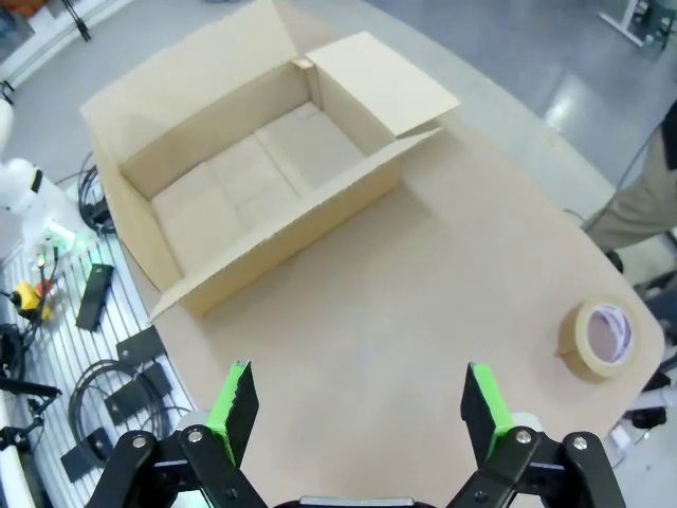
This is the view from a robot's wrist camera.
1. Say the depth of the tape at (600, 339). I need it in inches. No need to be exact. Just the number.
17
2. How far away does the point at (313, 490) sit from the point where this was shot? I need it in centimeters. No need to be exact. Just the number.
42
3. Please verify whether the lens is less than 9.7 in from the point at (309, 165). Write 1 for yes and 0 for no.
0
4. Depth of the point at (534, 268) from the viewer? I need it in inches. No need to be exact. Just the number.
19
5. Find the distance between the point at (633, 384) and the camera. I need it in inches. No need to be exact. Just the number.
16
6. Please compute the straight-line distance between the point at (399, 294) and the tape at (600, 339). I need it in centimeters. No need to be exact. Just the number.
29
